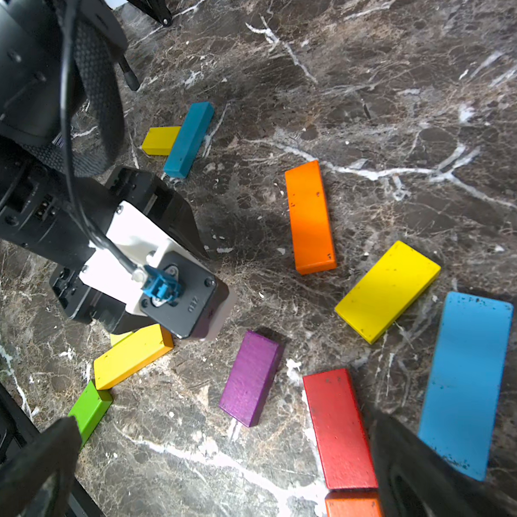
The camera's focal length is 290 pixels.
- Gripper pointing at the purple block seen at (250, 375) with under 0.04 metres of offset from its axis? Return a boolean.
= false
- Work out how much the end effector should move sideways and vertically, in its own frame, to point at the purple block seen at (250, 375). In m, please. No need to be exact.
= 0.02 to the right; 0.08 down
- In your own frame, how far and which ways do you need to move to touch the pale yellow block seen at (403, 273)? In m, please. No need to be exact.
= 0.12 to the right; 0.00 up; 0.10 forward
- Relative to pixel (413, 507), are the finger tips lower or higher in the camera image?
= higher
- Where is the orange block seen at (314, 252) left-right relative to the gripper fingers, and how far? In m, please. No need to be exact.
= 0.07 to the right
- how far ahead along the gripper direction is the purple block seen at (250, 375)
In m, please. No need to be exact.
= 0.10
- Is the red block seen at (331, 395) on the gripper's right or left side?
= right
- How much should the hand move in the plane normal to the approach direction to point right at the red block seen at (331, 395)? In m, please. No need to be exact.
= 0.07 to the right; 0.06 down
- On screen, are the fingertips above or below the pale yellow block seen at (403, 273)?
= below
